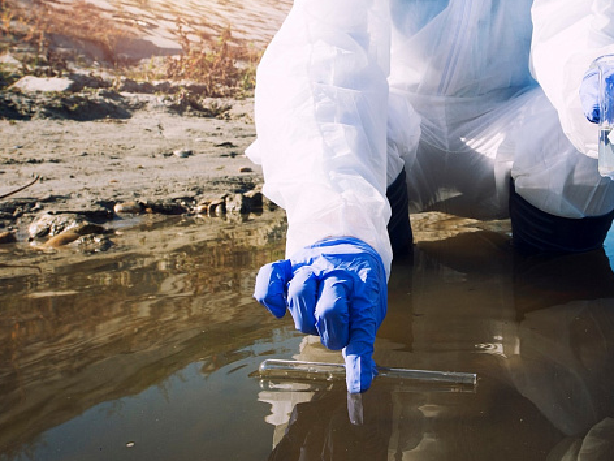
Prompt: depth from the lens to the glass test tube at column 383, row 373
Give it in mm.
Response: 607 mm

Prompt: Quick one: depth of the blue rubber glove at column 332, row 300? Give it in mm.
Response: 542 mm

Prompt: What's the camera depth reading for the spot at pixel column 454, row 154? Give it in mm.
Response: 861 mm

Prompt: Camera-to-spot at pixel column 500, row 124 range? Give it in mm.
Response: 846 mm

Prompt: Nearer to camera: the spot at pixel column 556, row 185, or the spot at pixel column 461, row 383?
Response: the spot at pixel column 461, row 383

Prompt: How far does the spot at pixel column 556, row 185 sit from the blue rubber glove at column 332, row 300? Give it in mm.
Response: 328 mm

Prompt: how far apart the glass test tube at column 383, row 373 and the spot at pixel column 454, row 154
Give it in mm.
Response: 316 mm

